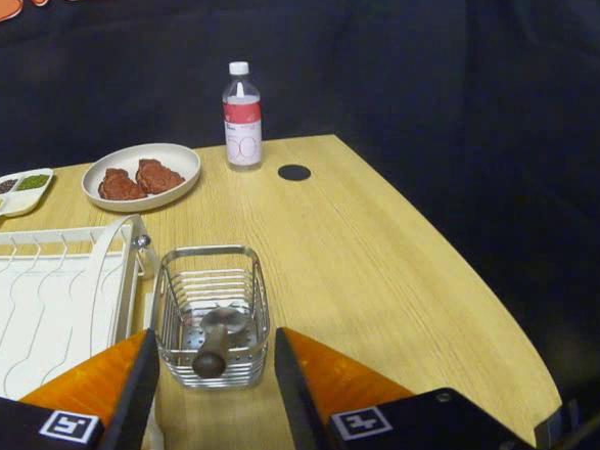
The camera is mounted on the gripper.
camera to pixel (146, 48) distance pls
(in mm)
474 mm
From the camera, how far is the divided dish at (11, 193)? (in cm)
38.7 cm
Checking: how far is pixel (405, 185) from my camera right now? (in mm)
788 mm
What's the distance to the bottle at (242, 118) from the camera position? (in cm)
44.3 cm
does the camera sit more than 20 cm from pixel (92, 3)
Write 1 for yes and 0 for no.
1
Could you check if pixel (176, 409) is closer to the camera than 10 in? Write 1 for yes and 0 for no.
1
